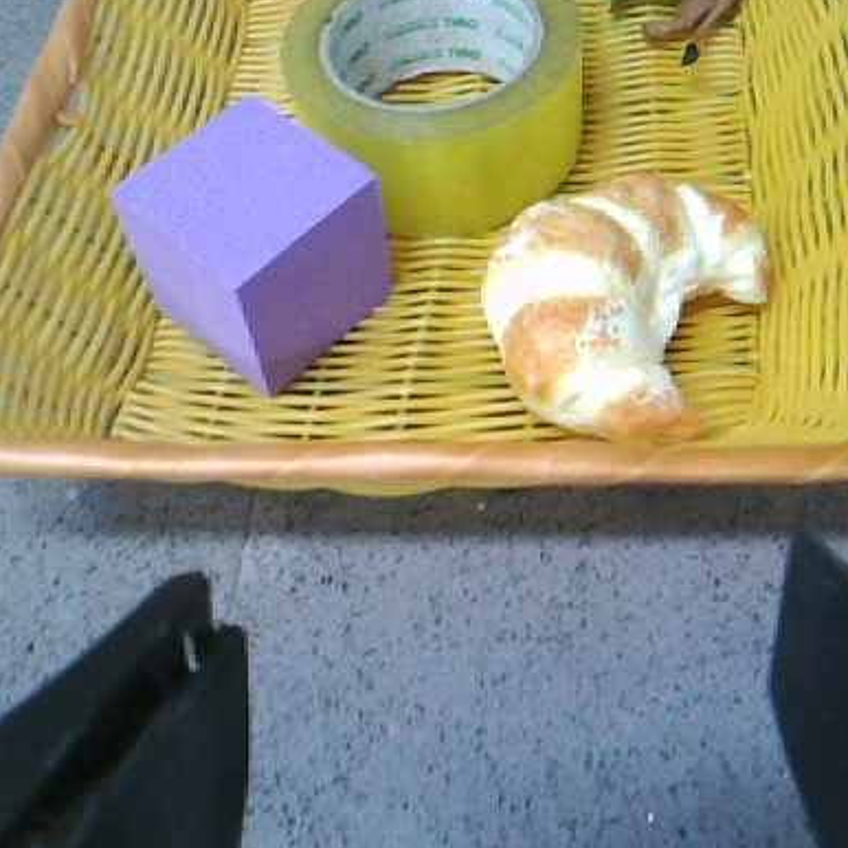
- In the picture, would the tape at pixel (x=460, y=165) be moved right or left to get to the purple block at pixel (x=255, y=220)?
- left
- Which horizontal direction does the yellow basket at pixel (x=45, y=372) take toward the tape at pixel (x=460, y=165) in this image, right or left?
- right
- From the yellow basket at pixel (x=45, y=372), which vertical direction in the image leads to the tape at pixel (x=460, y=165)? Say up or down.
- up
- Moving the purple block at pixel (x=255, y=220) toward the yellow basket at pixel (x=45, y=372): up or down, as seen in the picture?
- down
